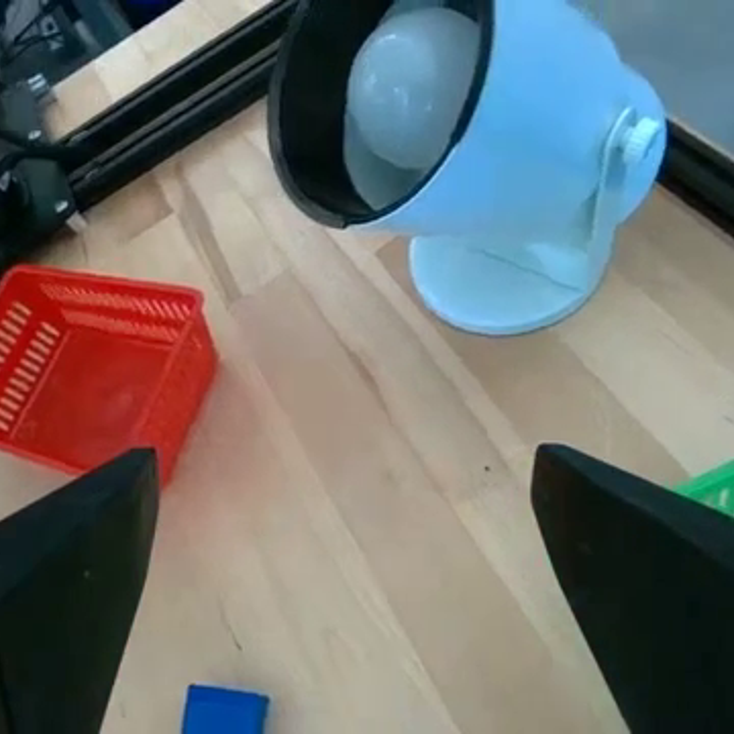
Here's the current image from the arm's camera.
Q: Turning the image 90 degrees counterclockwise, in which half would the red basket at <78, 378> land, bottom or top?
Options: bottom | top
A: bottom
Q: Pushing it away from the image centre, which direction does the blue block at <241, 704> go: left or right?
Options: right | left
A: left
